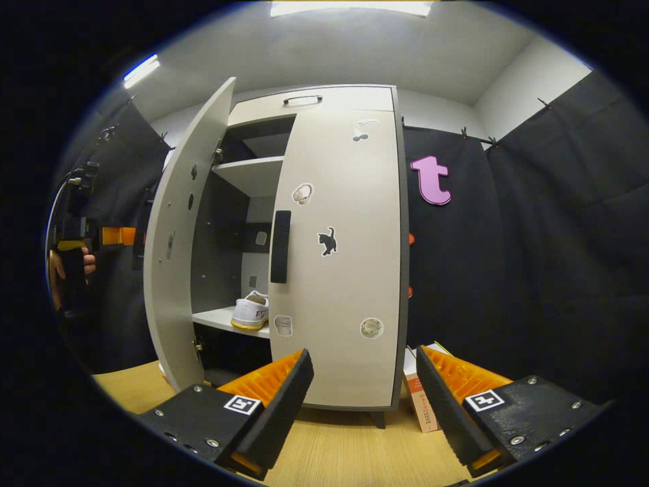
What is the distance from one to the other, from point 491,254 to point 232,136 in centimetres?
115.5

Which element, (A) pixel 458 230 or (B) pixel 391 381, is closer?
(B) pixel 391 381

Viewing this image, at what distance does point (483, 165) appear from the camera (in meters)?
0.84

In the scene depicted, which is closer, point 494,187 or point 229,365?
point 229,365

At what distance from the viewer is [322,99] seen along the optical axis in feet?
1.66

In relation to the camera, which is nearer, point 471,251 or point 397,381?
point 397,381

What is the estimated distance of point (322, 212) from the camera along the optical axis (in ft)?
1.40

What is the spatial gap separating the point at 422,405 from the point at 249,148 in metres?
1.01

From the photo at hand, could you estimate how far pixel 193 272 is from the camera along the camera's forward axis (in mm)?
506

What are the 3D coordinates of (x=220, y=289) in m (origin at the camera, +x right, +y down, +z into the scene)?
(-0.346, 0.162, 0.633)

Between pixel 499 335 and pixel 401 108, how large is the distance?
6.789 ft

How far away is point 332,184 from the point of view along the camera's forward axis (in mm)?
435

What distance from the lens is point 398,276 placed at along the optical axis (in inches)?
15.08

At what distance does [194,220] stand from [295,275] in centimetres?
33.8

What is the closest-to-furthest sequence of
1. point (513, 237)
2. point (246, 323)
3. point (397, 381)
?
point (397, 381)
point (246, 323)
point (513, 237)

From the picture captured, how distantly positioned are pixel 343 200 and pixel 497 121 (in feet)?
6.37

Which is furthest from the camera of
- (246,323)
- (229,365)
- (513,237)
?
(513,237)

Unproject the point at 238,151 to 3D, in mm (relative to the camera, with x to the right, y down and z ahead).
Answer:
(-310, -356, 643)

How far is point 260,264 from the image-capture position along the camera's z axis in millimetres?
762

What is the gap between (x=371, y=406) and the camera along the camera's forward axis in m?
0.34

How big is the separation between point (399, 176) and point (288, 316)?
0.40 meters

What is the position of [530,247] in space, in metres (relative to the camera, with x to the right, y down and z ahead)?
(0.839, 0.011, 0.588)

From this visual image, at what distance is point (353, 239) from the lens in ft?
1.34
